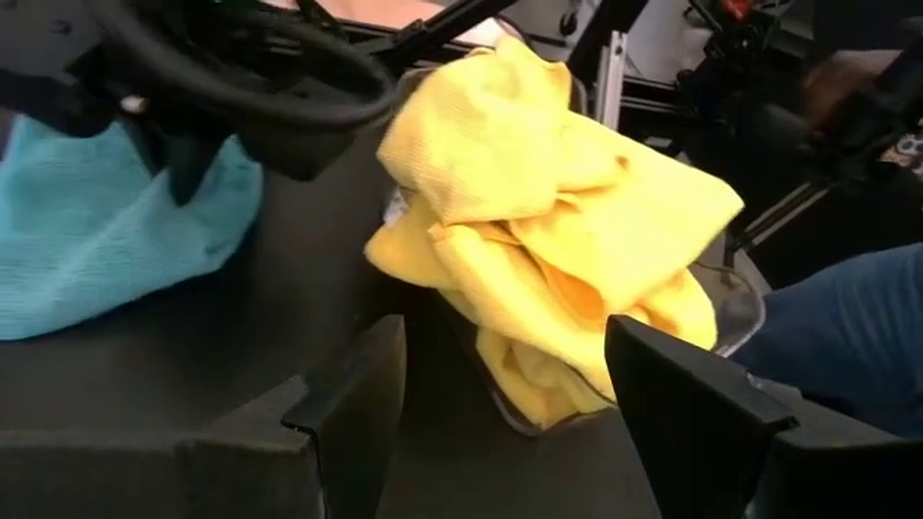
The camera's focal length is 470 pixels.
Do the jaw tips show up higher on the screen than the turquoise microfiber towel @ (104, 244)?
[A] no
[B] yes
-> [A]
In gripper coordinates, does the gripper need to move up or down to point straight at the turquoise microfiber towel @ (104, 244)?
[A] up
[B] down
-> [B]
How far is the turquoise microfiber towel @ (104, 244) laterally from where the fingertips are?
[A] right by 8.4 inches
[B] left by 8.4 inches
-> [B]
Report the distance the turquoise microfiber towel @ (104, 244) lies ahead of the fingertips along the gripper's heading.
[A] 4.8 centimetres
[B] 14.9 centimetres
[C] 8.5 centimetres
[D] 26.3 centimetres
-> [B]
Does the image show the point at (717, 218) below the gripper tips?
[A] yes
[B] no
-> [B]
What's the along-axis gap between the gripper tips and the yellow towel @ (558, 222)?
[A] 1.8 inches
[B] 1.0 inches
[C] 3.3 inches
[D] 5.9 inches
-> [D]
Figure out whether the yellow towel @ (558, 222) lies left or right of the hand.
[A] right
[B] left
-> [A]
